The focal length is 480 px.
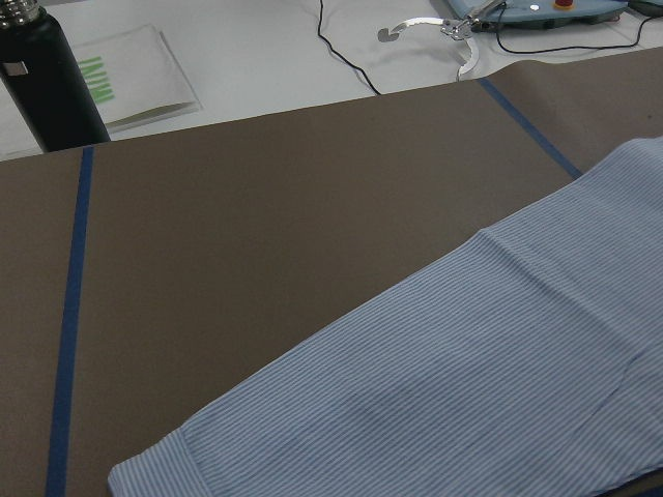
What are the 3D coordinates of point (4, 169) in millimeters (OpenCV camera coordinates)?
(-293, -74, 429)

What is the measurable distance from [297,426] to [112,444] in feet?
0.33

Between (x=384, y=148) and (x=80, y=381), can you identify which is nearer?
(x=80, y=381)

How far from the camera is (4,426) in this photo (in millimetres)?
272

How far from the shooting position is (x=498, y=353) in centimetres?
29.2

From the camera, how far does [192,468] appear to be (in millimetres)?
250

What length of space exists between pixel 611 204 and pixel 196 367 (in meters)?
0.33

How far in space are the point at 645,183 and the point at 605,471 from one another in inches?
9.41

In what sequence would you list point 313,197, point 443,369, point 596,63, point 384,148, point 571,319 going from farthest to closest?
1. point 596,63
2. point 384,148
3. point 313,197
4. point 571,319
5. point 443,369

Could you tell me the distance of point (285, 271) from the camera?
0.34m

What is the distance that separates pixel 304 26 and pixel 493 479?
2.648 feet

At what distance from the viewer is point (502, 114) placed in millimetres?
466

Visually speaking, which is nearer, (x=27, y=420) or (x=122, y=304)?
(x=27, y=420)

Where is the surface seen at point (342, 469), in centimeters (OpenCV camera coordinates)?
(0.5, 11.3, 24.9)

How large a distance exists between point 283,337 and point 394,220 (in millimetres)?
131

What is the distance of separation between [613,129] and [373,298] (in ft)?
0.98

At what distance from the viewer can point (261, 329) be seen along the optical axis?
30.9 centimetres

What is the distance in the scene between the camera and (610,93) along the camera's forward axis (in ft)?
1.59

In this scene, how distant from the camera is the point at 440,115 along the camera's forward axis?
0.47 metres

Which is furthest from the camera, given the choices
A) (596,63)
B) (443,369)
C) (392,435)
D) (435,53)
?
(435,53)

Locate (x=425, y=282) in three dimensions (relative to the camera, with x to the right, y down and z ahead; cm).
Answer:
(6.4, 2.1, 33.2)

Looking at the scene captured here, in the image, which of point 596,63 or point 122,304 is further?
point 596,63

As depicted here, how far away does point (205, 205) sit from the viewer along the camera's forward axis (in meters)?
0.39
